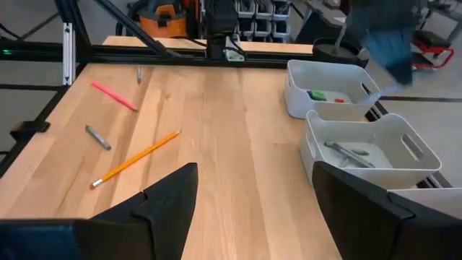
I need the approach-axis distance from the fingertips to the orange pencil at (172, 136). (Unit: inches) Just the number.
13.3
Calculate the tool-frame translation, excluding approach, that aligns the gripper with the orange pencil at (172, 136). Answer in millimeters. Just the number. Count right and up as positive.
(-131, -118)
